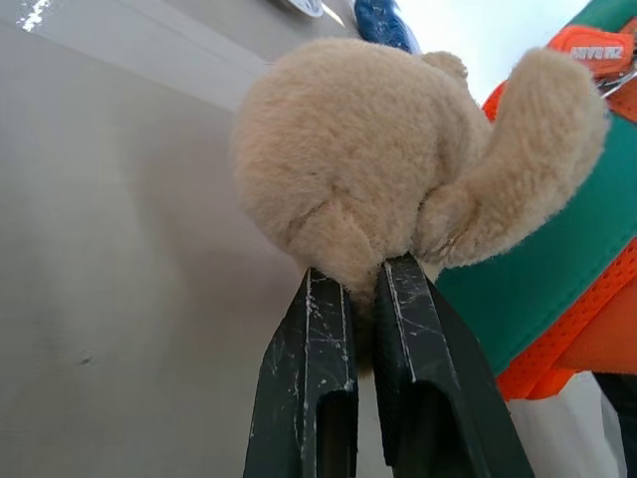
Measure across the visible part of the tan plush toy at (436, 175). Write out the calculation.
Actual size ≈ 7.1 cm
Endpoints: (233, 166), (581, 182)
Size in pixels = sqrt((581 - 233)^2 + (182 - 166)^2) = 348 px
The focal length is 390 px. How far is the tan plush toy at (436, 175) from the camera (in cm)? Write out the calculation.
Distance from the camera = focal length * actual size / size in pixels = 390 * 7.1 / 348 = 8.0 cm
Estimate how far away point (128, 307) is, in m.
0.105
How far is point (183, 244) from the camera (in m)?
0.130
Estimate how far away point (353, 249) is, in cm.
7.6
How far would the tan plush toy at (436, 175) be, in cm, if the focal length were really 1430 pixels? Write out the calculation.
Distance from the camera = focal length * actual size / size in pixels = 1430 * 7.1 / 348 = 29.2 cm
